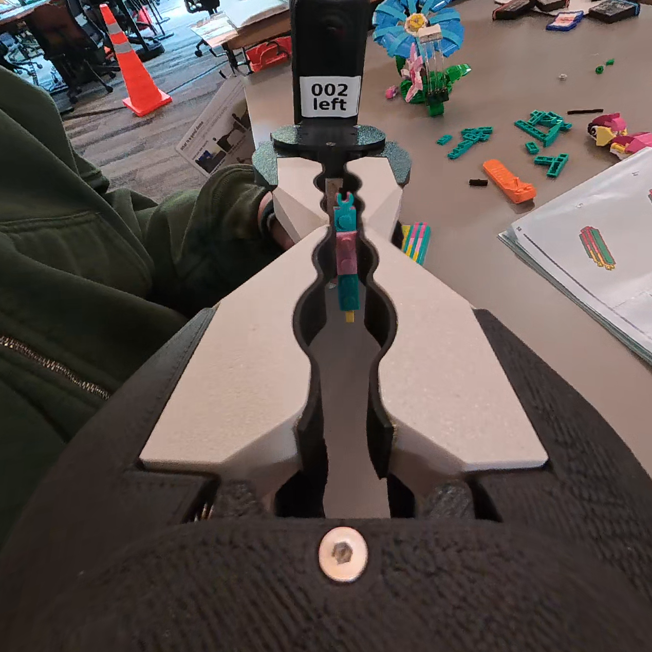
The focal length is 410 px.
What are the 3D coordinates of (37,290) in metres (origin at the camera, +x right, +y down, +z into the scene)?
(-0.156, -0.022, 0.234)

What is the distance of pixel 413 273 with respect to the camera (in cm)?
10.6

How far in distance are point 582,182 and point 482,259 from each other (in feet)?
0.320

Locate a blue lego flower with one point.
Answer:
(420, 30)

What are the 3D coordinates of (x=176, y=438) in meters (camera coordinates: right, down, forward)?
(-0.024, 0.018, 0.073)

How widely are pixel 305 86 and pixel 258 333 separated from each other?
219 millimetres

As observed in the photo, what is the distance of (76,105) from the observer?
3817 millimetres

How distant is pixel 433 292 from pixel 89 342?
0.757 ft

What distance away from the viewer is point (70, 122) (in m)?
3.530

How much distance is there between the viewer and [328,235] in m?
0.123

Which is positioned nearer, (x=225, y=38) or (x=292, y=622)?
(x=292, y=622)

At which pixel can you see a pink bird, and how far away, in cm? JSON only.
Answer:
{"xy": [622, 137], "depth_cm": 31.4}

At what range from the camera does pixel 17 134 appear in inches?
10.43

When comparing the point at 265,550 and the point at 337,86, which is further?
the point at 337,86

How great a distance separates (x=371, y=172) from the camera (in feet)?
0.703

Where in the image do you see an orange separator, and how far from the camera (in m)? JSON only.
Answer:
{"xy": [508, 182], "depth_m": 0.339}

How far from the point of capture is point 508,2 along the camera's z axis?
0.626m

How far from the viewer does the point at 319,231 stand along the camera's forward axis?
0.405 feet

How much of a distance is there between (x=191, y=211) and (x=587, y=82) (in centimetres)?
44.7

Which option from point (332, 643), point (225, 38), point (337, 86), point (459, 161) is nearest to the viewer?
point (332, 643)
